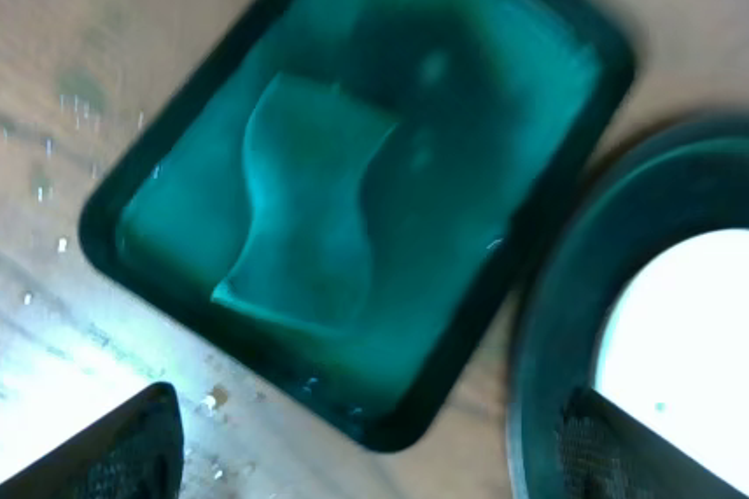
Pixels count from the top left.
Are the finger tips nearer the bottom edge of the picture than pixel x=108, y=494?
No

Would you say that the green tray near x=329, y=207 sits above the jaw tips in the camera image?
Yes

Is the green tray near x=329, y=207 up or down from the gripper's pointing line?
Down

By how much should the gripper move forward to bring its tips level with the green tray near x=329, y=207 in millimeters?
203 mm

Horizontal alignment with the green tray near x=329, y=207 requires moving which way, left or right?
Left

